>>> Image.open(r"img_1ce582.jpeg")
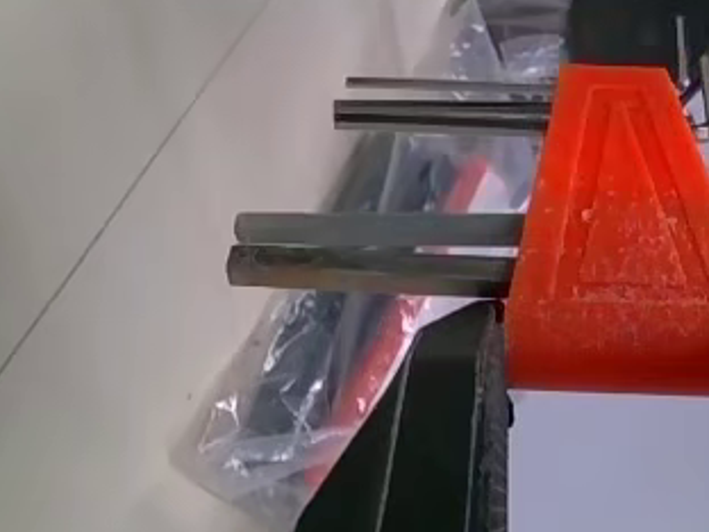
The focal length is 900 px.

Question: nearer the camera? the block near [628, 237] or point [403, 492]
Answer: Point [403, 492].

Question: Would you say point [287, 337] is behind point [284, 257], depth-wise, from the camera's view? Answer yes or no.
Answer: Yes.

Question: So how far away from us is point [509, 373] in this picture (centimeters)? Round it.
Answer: 9 cm.

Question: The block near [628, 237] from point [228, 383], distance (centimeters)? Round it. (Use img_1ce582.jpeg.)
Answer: 25 cm.

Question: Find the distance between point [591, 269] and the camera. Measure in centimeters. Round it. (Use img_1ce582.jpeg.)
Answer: 9 cm.

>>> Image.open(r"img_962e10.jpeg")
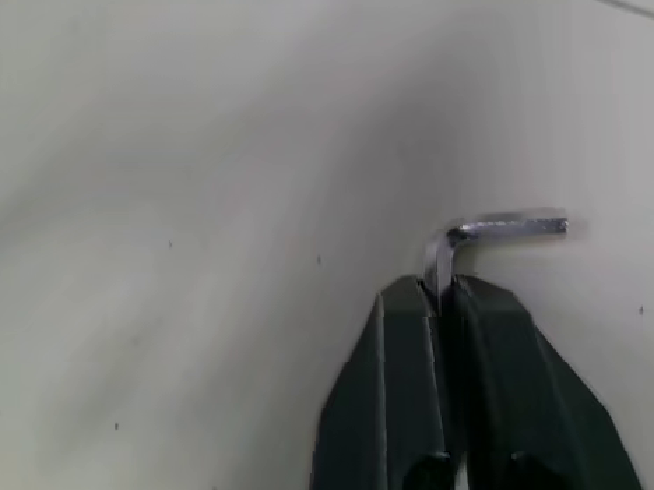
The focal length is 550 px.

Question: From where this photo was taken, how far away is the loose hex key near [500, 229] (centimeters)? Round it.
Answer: 10 cm.

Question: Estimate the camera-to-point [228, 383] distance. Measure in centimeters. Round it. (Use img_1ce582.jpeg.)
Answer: 33 cm.

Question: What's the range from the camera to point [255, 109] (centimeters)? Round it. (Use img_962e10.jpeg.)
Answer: 12 cm.

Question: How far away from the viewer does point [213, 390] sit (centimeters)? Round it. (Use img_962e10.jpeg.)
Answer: 10 cm.

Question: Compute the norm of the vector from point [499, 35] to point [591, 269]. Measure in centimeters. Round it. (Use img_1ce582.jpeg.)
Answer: 41 cm.

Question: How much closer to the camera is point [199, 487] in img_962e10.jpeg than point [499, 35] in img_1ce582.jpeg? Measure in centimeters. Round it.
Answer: 39 cm.

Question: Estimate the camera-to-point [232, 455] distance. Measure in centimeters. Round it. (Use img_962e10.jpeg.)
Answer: 9 cm.

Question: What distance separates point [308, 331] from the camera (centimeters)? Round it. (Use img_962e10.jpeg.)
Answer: 10 cm.

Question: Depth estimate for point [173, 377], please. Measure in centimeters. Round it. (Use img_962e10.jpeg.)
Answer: 10 cm.

